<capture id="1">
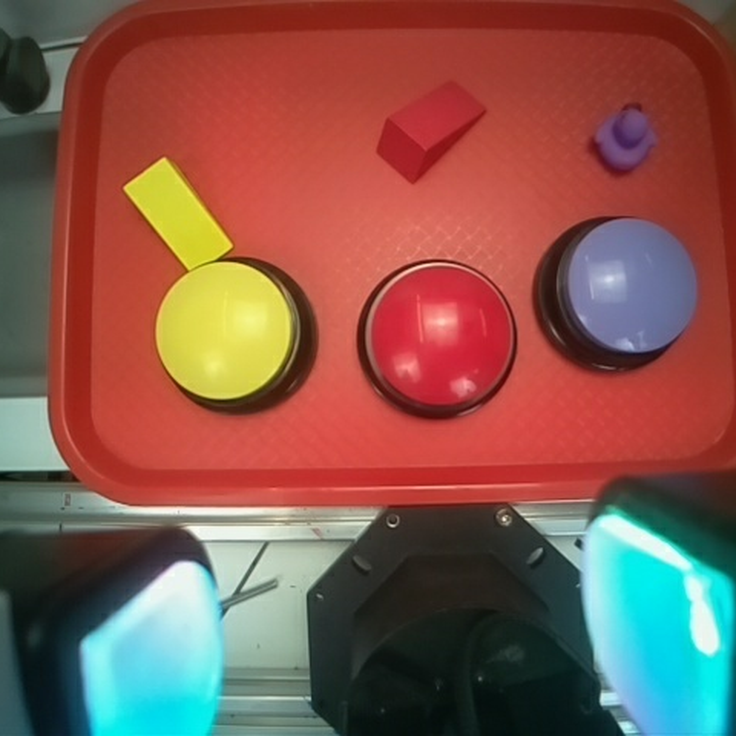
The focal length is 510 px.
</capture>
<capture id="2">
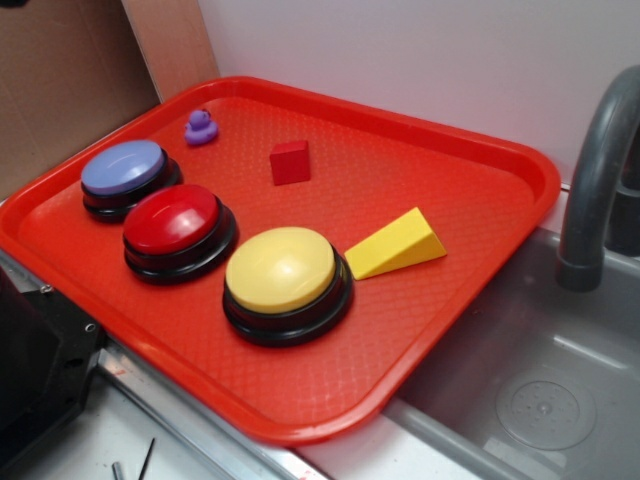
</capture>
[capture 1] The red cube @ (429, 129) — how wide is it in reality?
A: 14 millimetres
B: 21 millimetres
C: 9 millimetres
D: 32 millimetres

D

